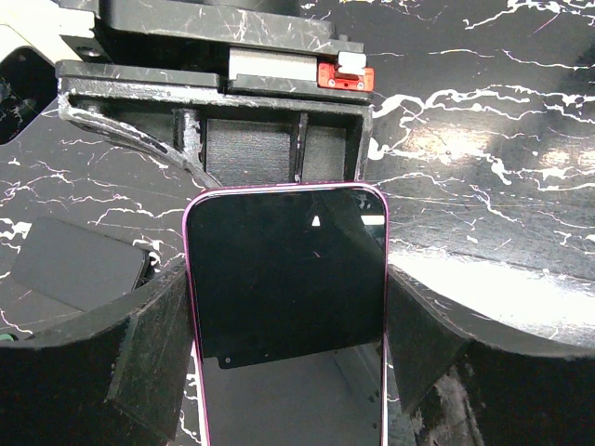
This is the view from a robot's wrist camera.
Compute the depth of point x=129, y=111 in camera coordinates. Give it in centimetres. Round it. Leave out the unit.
12
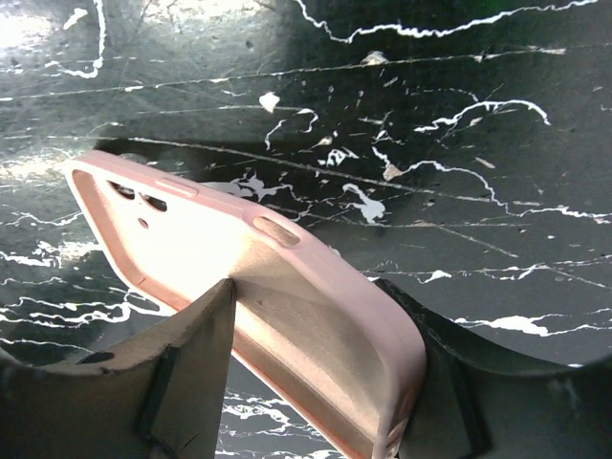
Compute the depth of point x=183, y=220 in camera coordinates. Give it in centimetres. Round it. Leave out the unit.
13
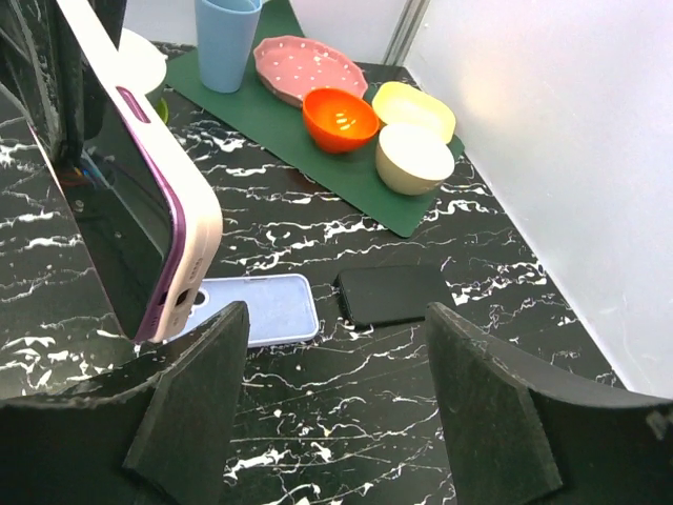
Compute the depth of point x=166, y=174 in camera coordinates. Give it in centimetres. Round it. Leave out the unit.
12
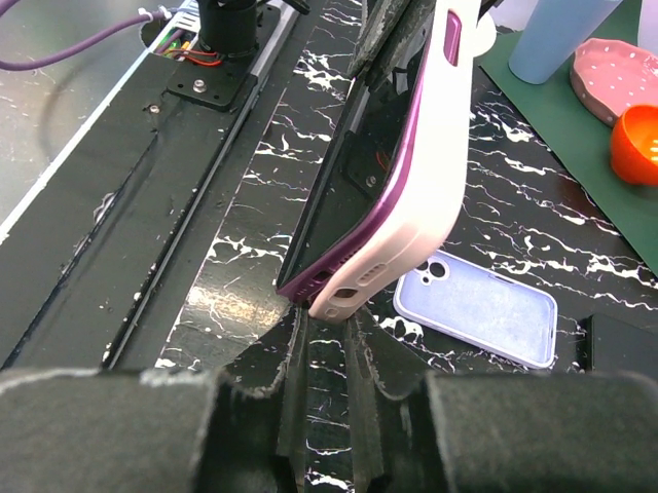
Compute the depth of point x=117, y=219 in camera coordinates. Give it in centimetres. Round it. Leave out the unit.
35
